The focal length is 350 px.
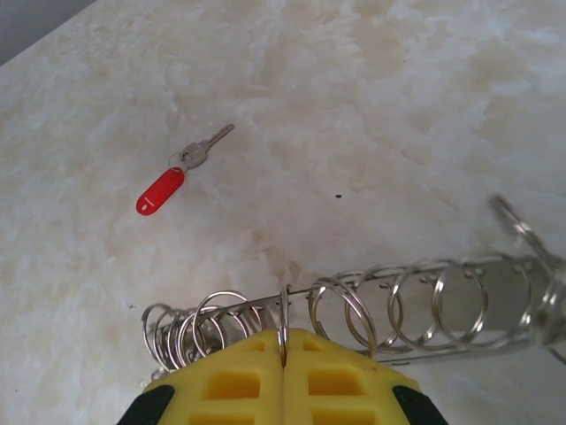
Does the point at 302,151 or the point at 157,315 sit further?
the point at 302,151

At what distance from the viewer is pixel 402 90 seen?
27.2 cm

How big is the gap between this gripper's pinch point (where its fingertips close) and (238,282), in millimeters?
143

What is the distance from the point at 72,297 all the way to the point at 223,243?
124 mm

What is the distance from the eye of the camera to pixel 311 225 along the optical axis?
0.24 m

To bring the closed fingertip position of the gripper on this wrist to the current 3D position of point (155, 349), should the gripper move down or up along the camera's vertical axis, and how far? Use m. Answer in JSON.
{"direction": "down", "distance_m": 0.047}

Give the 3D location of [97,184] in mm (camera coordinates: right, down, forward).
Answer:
(-167, -28, 311)

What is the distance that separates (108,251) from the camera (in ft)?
0.89

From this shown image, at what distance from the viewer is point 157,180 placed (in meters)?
0.29

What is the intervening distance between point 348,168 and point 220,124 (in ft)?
0.41

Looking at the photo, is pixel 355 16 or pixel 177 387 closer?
pixel 177 387

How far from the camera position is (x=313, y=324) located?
203 mm

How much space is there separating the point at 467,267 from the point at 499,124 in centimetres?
10.8

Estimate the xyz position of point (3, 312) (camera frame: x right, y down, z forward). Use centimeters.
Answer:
(-22.1, 7.6, 27.1)

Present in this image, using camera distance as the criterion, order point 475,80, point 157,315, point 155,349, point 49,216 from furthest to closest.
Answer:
point 49,216, point 475,80, point 157,315, point 155,349

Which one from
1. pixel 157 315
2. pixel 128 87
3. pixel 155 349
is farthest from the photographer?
pixel 128 87

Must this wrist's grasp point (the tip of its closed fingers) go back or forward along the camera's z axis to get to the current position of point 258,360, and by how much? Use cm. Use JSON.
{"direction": "back", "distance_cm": 2.0}

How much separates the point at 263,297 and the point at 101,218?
6.43 inches

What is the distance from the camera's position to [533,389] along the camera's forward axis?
16.8cm

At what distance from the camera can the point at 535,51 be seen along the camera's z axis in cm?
25.7

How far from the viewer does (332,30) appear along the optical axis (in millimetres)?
325

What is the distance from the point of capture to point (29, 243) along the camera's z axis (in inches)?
11.74

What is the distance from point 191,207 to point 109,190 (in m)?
0.09

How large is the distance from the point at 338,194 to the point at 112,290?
0.587 ft

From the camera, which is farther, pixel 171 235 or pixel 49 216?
pixel 49 216

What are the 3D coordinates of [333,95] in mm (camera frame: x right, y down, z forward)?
(42, -100, 288)

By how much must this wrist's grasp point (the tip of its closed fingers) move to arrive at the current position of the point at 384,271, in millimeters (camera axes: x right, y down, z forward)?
(61, -2, 119)
